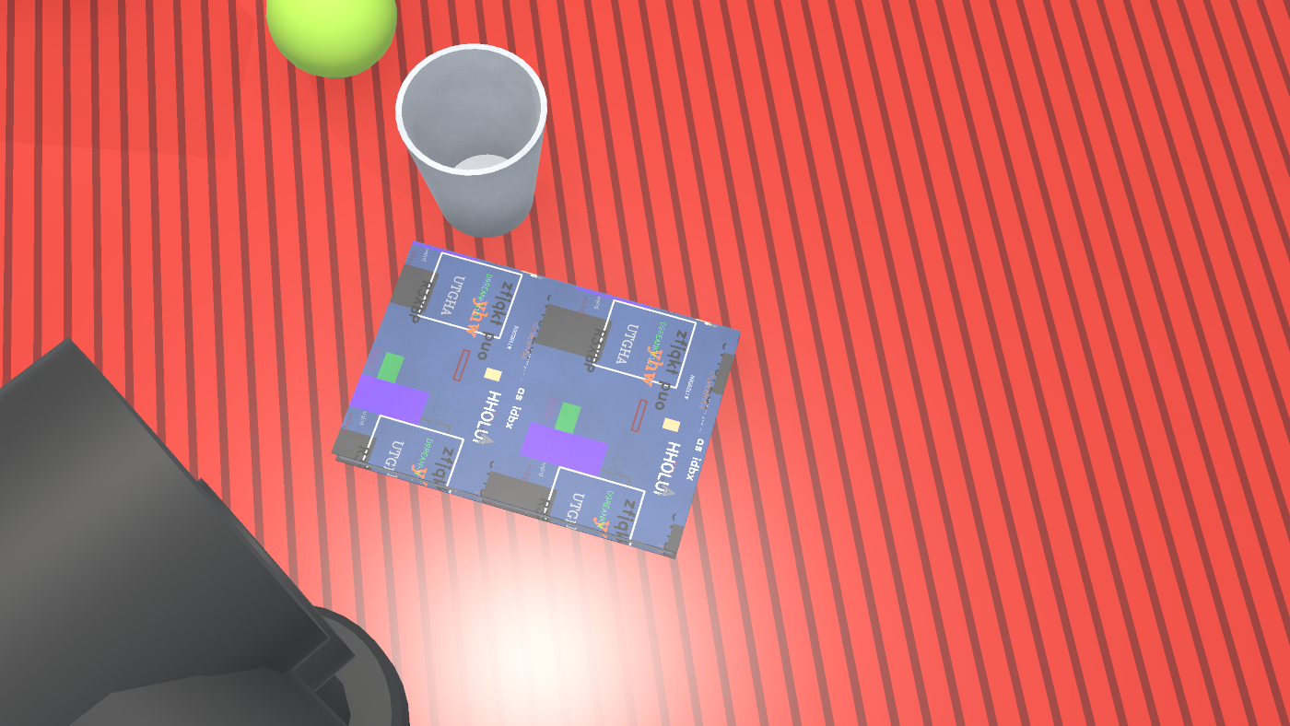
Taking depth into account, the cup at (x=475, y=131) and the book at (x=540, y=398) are 14.9 cm apart.
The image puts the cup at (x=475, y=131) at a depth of 77.1 cm.
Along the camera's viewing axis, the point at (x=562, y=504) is 71.1 cm out.
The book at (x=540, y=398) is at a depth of 73.1 cm.
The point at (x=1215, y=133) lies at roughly 80.8 cm from the camera.
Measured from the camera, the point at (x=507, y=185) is 71.5 cm away.
